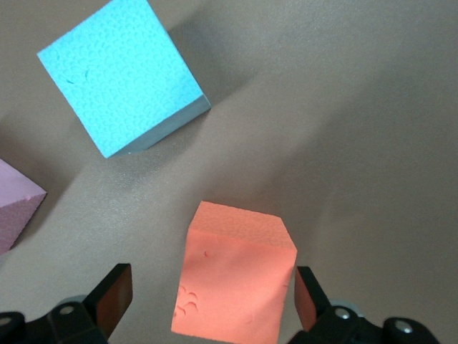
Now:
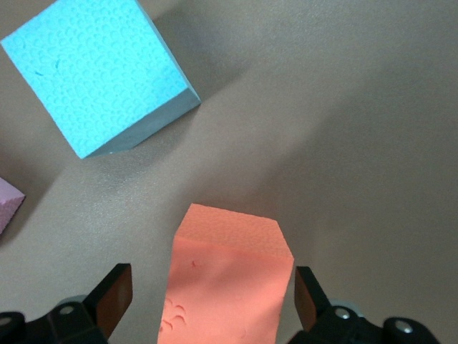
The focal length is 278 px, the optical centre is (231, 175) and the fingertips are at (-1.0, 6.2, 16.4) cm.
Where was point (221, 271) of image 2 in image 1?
[230, 261]
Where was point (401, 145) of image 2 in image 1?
[398, 147]
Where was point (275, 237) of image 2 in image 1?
[279, 232]
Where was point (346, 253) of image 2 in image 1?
[346, 248]
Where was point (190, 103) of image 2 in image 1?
[202, 108]
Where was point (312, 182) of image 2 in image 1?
[314, 182]
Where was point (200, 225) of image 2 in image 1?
[211, 220]
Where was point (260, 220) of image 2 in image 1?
[266, 217]
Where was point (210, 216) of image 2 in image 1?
[219, 213]
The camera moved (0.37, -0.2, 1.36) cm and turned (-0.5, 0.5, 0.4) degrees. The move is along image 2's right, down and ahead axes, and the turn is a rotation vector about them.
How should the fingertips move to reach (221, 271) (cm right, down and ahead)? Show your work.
In image 1: (230, 261)
Lens distortion: small
Without the rotation = (230, 261) rotated by (0.5, -0.5, -0.4) degrees = (228, 258)
Shift in y = 258 - 271 = -13 px
Pixels from centre = 258 - 175 = 83 px
Depth = (focal length * move down - pixels from centre * move ahead) / shift = (278 * (-0.2) - 83 * 1.36) / (-13) = (-55.6 - 112.88) / (-13) = -168.48 / (-13) = 13.0 cm
Right of the camera = (x - centre x) * depth / focal length = (221 - 231) * 13.0 / 278 = -0.5 cm
Down from the camera = (y - centre y) * depth / focal length = (271 - 175) * 13.0 / 278 = 4.5 cm
From the fingertips = (right, down, depth) - fingertips = (-0.5, 4.5, 13.0) - (-1.0, 6.2, 16.4) = (0.5, -1.7, -3.4) cm
Between the fingers? no
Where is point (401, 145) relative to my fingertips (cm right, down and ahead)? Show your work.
In image 1: (398, 147)
Lens distortion: small
Without the rotation = (398, 147) rotated by (0.5, -0.5, -0.4) degrees = (395, 144)
Shift in x = 395 - 401 = -6 px, too small to triangulate
Estimated depth: about 18.3 cm
Right of the camera = (x - centre x) * depth / focal length = (401 - 231) * 18.3 / 278 = 11.2 cm
Down from the camera = (y - centre y) * depth / focal length = (145 - 175) * 18.3 / 278 = -2.0 cm
From the fingertips = (right, down, depth) - fingertips = (11.2, -2.0, 18.3) - (-1.0, 6.2, 16.4) = (12.2, -8.2, 1.9) cm
Between the fingers? no
